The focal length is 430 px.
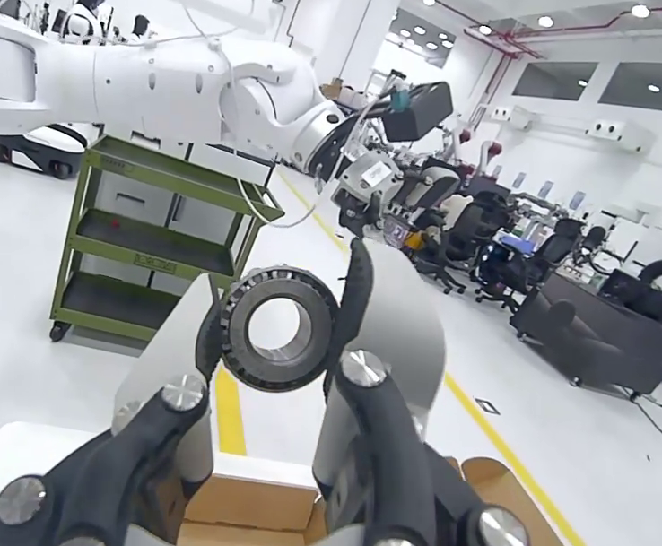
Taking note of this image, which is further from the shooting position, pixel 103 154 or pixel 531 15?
pixel 531 15

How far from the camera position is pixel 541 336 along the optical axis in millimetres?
3467

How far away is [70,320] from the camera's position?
58.59 inches

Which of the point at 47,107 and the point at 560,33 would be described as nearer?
the point at 47,107

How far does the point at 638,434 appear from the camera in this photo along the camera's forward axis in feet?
9.99

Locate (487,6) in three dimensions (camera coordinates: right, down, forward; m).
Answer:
(2.178, -3.738, 6.247)

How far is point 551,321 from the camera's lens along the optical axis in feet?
11.23

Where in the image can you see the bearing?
[281, 341]

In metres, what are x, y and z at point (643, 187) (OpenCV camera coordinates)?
(3.695, -1.015, 5.521)

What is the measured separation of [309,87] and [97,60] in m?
0.23

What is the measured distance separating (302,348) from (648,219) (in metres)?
4.13

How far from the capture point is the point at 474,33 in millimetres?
6349

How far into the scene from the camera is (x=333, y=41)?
4222 mm

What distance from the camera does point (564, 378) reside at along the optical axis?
341.9 cm

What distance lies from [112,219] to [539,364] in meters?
3.20

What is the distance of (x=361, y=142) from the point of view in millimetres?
454

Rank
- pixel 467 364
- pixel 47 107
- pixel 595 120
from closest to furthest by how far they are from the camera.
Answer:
1. pixel 47 107
2. pixel 467 364
3. pixel 595 120

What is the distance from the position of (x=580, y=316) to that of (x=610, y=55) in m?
4.53
